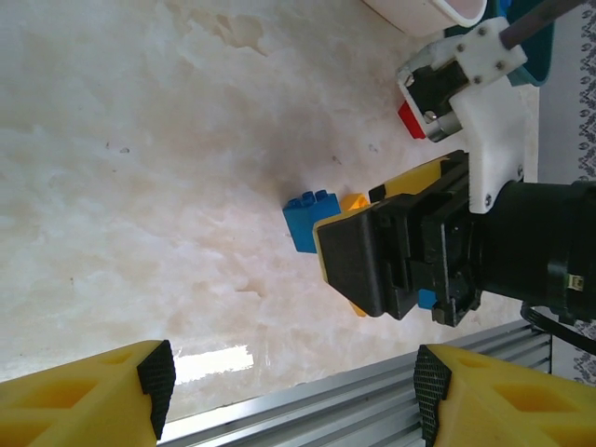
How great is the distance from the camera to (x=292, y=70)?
300mm

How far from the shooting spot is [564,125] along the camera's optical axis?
0.67 metres

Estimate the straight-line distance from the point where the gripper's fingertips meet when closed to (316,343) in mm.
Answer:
236

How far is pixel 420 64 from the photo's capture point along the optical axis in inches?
6.26

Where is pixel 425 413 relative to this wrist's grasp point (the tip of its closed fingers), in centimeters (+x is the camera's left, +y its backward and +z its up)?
(-3.2, 0.4, -1.2)

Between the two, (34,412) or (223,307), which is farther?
(223,307)

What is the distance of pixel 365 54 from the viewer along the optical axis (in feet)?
1.16

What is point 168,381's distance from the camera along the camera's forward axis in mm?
91

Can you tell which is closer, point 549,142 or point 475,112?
point 475,112

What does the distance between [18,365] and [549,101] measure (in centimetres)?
86.9

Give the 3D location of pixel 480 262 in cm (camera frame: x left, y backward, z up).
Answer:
(-8.8, -17.0, -1.7)

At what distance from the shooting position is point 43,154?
19.7 centimetres

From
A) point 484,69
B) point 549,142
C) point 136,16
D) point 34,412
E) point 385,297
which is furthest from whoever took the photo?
point 549,142

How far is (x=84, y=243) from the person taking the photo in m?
0.21

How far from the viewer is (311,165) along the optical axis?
0.31 metres

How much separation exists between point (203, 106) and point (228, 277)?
0.12 meters

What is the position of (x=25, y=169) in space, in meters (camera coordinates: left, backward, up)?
(0.141, -0.192, 0.031)

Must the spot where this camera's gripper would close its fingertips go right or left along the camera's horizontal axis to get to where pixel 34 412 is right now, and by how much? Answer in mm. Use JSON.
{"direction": "left", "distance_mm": 43}

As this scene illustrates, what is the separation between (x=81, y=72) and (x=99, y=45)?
0.066 feet

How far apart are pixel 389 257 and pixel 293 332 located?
0.15 m

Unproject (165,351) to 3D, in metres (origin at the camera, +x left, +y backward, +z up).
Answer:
(0.031, -0.089, -0.030)

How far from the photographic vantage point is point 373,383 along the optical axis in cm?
36.9

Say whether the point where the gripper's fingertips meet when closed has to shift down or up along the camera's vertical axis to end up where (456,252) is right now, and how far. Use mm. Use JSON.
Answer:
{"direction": "up", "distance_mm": 23}

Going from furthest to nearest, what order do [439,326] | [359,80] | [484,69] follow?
[439,326]
[359,80]
[484,69]

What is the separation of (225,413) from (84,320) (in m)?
0.12

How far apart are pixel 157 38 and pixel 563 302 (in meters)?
0.26

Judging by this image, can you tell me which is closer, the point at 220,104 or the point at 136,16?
the point at 136,16
